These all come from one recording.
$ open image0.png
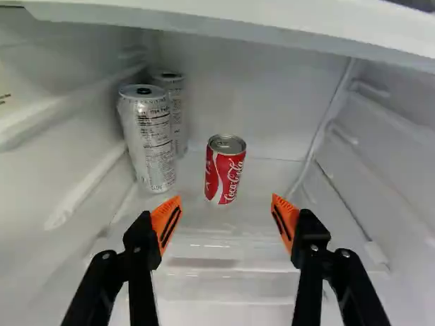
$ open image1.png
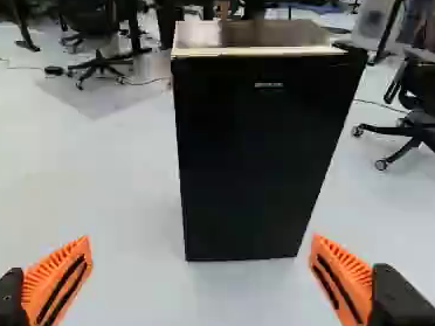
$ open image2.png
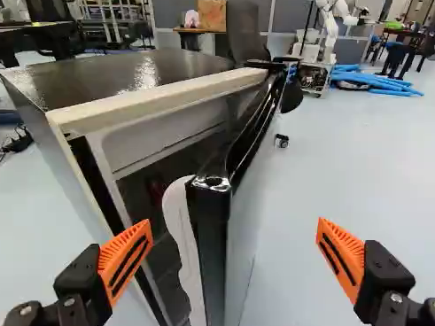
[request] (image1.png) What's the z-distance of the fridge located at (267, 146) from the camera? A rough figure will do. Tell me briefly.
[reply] Close to 798 mm.
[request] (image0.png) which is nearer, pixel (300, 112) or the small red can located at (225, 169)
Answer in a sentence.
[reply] It's the small red can located at (225, 169).
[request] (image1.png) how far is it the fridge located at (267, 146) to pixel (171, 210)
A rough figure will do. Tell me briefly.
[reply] About 671 mm apart.
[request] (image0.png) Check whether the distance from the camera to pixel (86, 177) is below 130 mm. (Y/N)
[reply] N
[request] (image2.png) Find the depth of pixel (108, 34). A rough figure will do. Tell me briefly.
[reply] Maybe 4877 mm.
